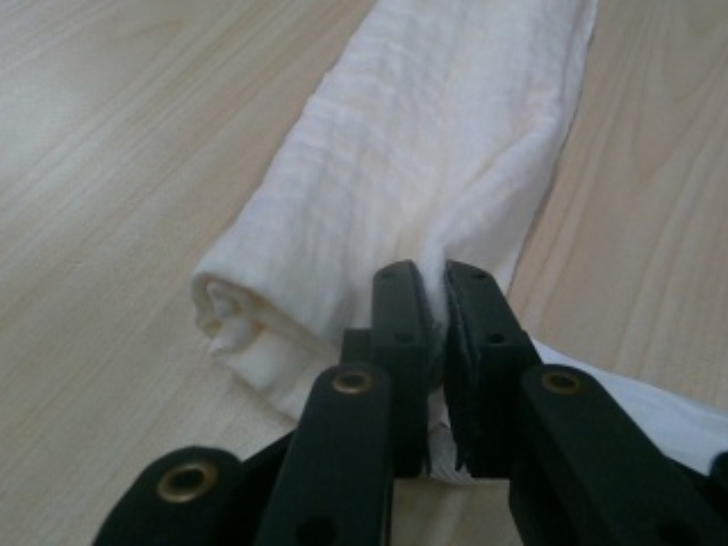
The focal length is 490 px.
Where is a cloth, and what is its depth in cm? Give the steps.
Position in the image: (401, 180)
Edge pixels: (301, 114), (518, 261)
Span in the image = sqrt((518 - 301)**2 + (261 - 114)**2) = 262 px
Real span ~ 7.3 cm
Distance from the camera = focal length * real span / span in the image = 490 * 7.3 / 262 = 13.7 cm
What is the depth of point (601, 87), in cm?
17.1
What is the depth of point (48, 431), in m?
0.106
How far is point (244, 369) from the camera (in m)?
0.097
